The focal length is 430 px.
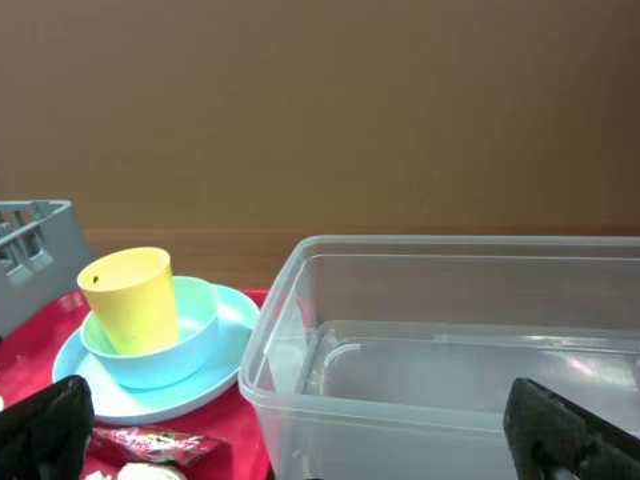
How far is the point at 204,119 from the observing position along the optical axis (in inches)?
23.52

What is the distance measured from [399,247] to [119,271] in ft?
0.76

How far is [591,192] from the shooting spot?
0.57 metres

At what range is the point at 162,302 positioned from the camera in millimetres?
348

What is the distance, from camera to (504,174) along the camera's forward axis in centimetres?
57.2

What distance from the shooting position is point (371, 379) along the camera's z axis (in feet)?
1.14

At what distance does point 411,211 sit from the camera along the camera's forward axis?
61.6 centimetres

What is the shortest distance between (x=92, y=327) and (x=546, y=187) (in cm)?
54.9

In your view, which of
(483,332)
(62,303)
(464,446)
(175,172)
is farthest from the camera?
(175,172)

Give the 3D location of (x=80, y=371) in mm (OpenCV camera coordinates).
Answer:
(-206, 113, 360)

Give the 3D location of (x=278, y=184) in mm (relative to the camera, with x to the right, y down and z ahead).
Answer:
(-62, -81, 628)

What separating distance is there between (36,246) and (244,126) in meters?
0.30

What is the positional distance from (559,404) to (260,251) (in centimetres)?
51.7

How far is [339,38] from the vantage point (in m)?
0.53

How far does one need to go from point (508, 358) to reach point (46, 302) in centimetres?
45.5

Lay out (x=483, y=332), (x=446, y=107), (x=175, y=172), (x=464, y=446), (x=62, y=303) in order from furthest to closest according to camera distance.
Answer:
(x=175, y=172)
(x=446, y=107)
(x=62, y=303)
(x=483, y=332)
(x=464, y=446)

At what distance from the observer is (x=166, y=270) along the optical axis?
1.124 ft

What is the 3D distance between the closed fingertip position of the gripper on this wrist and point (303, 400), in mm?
123

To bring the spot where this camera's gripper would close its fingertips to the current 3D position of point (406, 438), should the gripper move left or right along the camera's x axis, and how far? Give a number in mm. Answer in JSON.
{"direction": "right", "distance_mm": 45}

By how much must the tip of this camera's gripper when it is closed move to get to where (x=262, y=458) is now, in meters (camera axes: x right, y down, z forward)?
(-0.034, 0.110, 0.189)

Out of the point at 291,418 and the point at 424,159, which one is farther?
the point at 424,159

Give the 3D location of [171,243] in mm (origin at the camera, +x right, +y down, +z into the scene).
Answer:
(-220, 5, 630)

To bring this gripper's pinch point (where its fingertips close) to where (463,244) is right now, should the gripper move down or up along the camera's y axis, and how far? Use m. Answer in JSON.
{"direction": "up", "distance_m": 0.031}

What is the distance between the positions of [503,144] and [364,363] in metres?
0.35

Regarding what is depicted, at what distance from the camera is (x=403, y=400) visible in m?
0.33

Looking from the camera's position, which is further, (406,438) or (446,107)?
(446,107)

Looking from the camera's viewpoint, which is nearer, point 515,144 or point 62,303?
point 62,303
